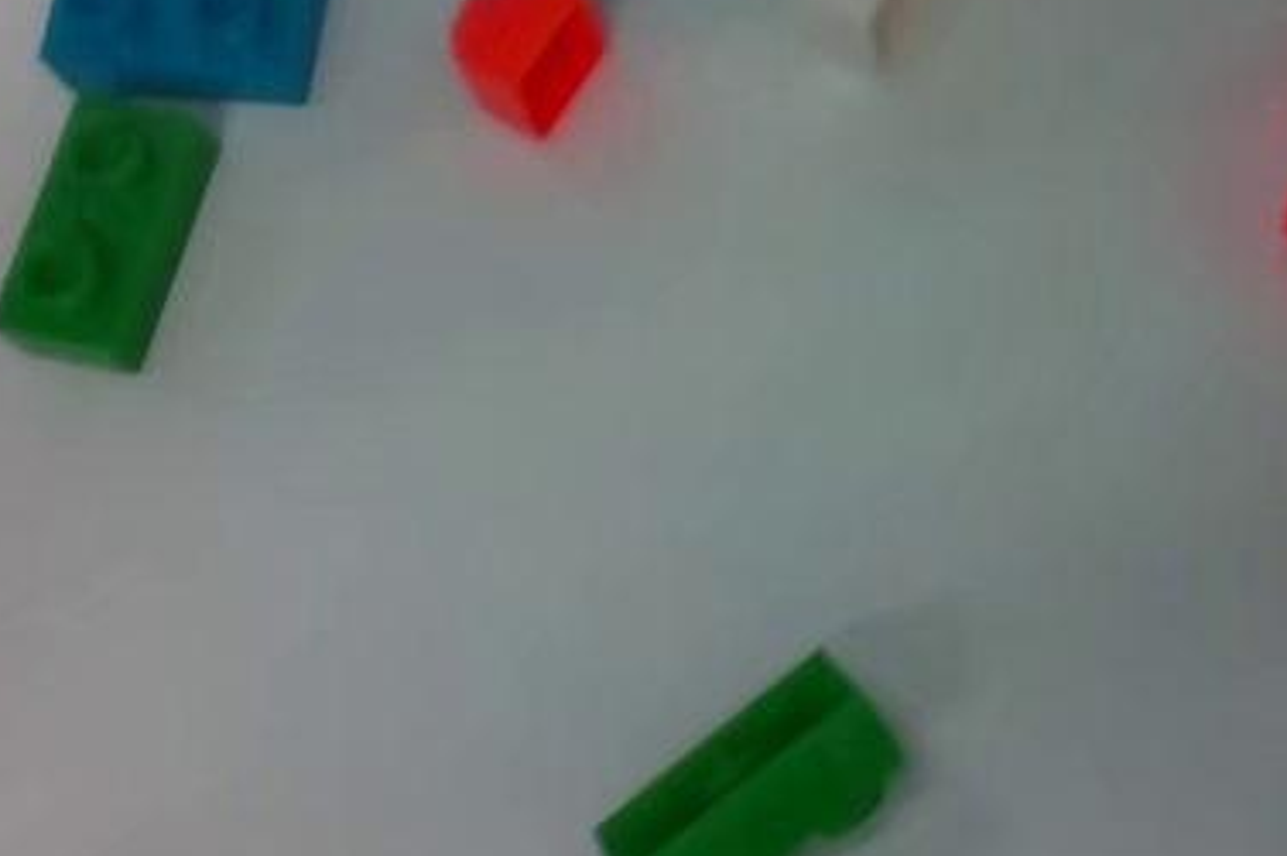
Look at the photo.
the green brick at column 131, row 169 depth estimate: 9.9 inches
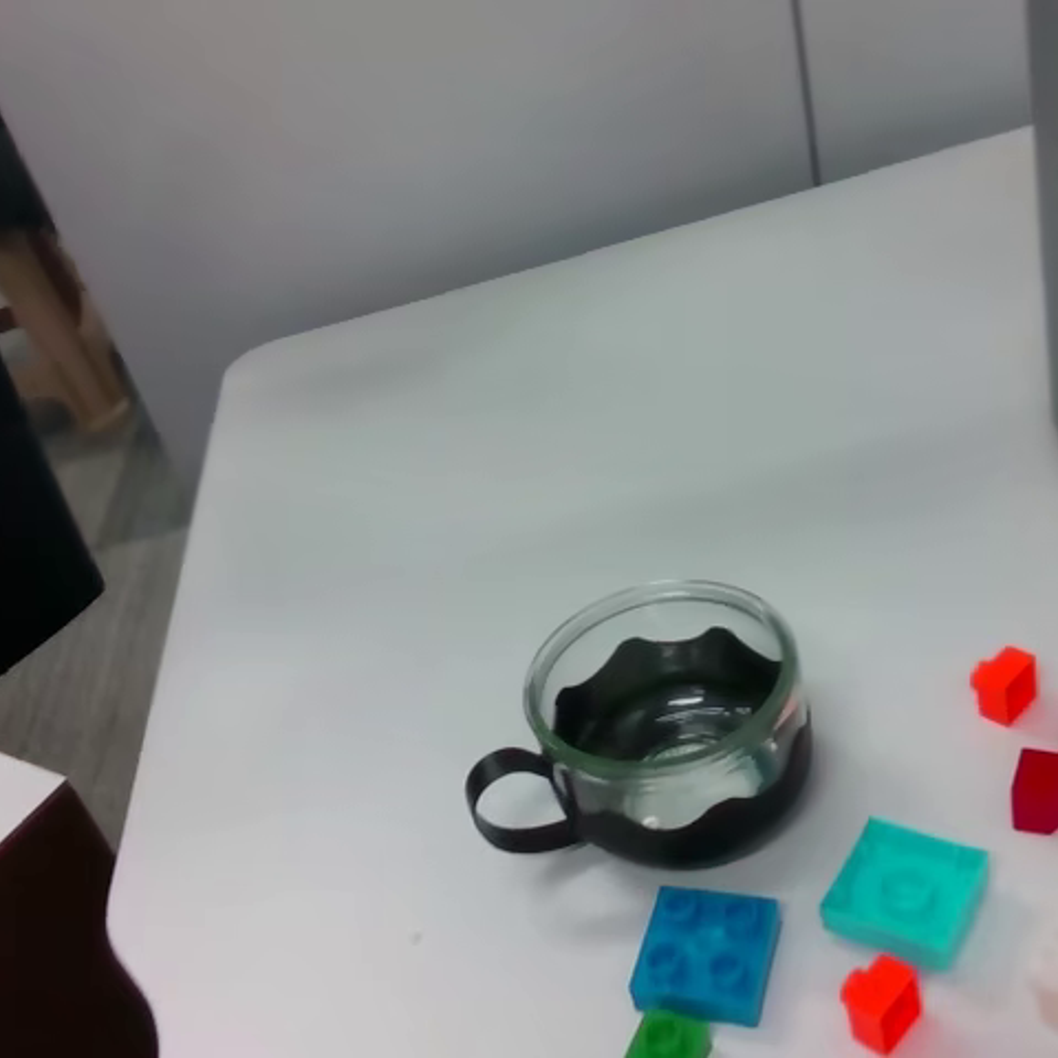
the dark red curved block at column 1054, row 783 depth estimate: 13.5 inches
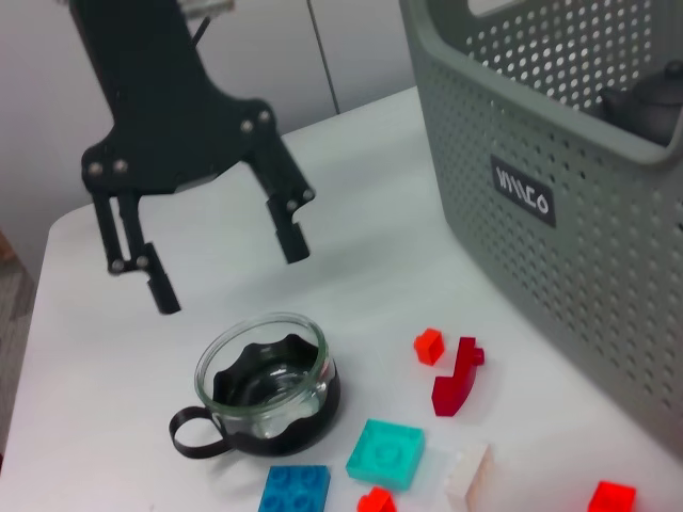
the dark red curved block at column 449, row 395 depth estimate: 13.7 inches
